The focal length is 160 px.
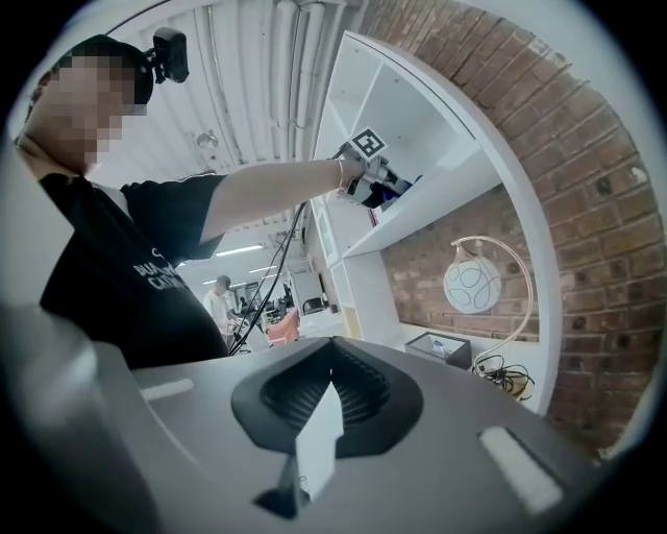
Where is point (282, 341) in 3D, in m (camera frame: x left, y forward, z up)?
(0.860, 2.422, -1.310)

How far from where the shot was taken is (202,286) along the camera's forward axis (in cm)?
367.9

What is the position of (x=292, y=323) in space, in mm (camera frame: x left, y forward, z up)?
(735, 2622, -1059)

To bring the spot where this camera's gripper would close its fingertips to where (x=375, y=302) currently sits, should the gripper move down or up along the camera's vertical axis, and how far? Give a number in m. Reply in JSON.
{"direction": "down", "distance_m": 0.152}

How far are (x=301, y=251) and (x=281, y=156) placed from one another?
2908 millimetres

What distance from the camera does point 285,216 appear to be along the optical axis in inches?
137.80

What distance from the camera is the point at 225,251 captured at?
3702 mm

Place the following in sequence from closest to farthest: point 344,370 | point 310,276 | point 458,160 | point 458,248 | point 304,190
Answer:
point 344,370, point 458,160, point 304,190, point 458,248, point 310,276

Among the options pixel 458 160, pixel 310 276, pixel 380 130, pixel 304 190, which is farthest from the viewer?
pixel 310 276

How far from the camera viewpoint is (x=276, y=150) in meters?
1.710

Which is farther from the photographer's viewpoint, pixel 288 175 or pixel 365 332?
pixel 365 332

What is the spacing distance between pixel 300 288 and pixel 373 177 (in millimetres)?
2900

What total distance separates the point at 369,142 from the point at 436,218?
0.352 m

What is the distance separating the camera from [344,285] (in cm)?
104.8

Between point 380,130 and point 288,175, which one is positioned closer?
point 288,175

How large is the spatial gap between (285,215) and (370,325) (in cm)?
330.3

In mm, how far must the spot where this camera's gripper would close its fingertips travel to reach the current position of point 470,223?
585

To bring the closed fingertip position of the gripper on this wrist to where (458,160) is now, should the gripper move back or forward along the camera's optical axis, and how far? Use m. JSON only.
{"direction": "forward", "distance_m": 0.072}

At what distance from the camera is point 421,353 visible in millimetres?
443

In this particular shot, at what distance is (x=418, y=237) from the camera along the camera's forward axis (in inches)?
26.21

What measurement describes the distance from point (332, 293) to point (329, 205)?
1.936 m

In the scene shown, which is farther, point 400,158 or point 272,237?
point 272,237

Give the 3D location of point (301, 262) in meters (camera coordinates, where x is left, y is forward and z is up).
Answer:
(0.844, 4.041, 0.033)

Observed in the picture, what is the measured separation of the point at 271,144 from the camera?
1.593 m

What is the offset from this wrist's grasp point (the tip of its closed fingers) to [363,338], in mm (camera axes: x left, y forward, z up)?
(-152, 634, -323)

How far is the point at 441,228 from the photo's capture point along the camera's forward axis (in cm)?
54.0

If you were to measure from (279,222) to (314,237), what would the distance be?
1221 mm
